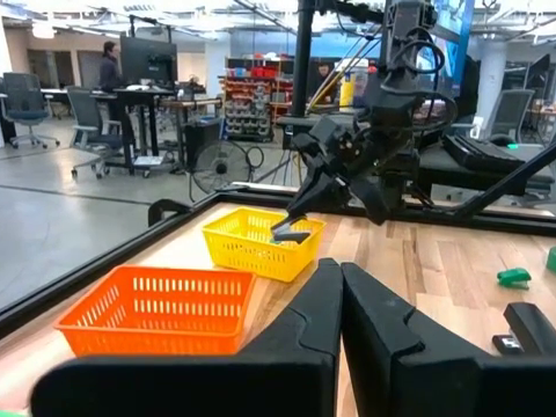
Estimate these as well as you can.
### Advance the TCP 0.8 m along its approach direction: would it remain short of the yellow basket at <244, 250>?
No.

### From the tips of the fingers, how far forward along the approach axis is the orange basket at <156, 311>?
Around 0.258 m forward.

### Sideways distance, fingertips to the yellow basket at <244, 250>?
About 0.097 m left.

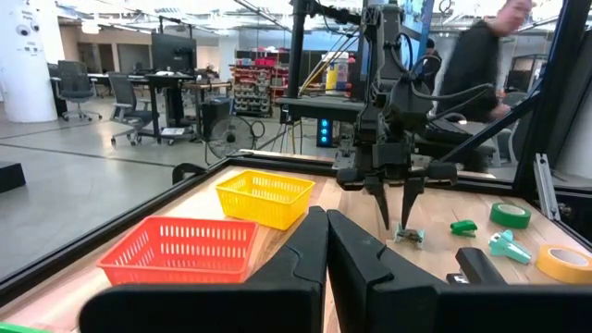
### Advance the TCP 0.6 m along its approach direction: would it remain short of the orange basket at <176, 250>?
No.

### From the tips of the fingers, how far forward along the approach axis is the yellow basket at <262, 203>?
Around 0.372 m forward.

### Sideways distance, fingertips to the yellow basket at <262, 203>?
About 0.075 m left.

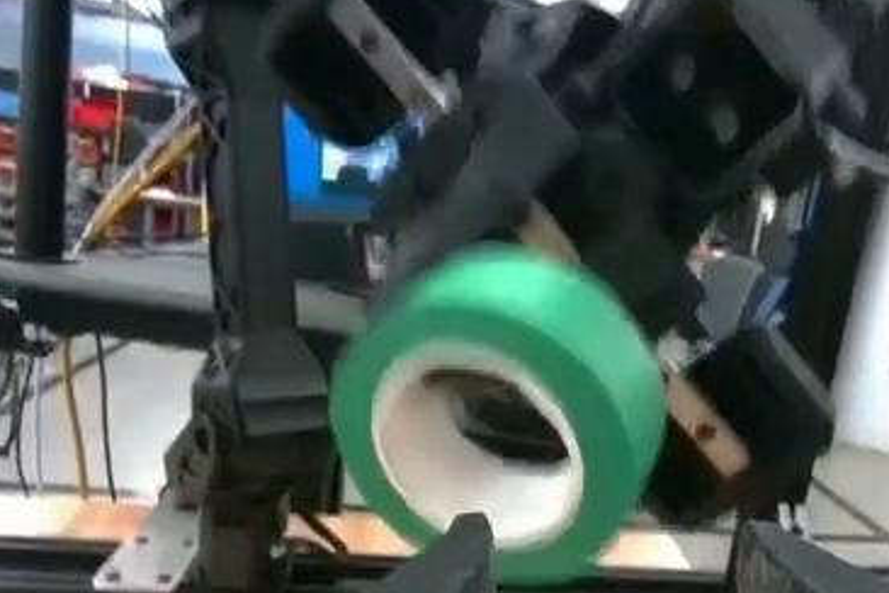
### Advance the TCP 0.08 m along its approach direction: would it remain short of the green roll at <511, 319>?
No.

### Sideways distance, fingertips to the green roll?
About 0.017 m left.

